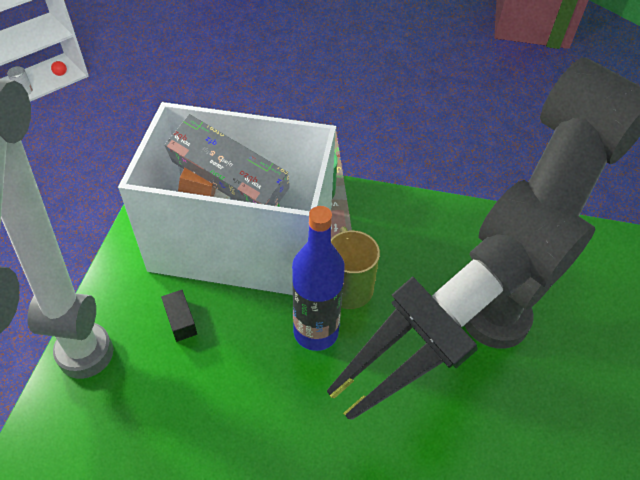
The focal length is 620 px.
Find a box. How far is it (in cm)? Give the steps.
Location: (179, 315)
Endpoints: (172, 293), (186, 337)
Span in pixels = sqrt((186 - 172)^2 + (337 - 293)^2) = 46 px
Physical span: about 7.8 cm
Distance = focal length * physical span / span in pixels = 620 * 7.8 / 46 = 105.1 cm
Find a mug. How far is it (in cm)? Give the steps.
Location: (357, 259)
Endpoints: (353, 231), (364, 304)
Span in pixels = sqrt((364 - 353)^2 + (304 - 231)^2) = 74 px
Physical span: about 12.8 cm
Distance = focal length * physical span / span in pixels = 620 * 12.8 / 74 = 107.2 cm
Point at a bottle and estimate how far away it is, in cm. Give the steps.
Location: (317, 285)
Endpoints: (292, 278), (343, 278)
Span in pixels = 343 - 292 = 51 px
Physical span: about 7.3 cm
Distance = focal length * physical span / span in pixels = 620 * 7.3 / 51 = 88.7 cm
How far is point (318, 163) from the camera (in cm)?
109.1
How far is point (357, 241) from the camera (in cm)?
105.4
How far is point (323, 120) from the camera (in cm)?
273.4
